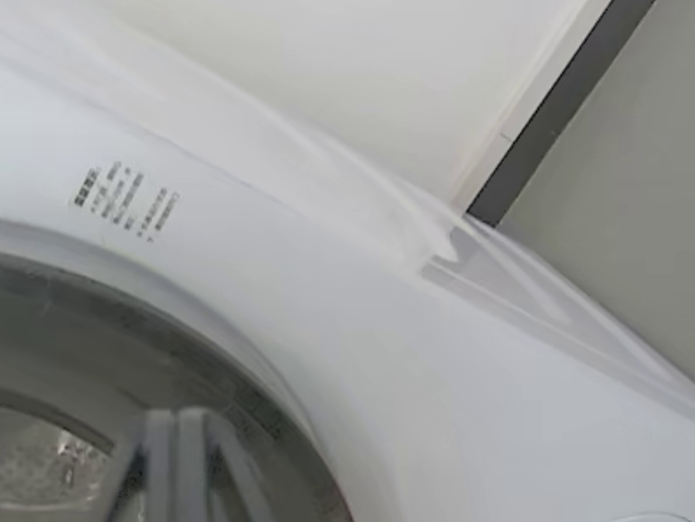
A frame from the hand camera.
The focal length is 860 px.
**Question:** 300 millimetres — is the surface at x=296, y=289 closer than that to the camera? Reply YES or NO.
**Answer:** NO.

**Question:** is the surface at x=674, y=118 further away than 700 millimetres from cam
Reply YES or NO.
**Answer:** YES.

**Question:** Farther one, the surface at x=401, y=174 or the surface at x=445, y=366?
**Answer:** The surface at x=401, y=174.

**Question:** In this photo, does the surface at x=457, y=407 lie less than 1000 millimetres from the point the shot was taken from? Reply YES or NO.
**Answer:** YES.

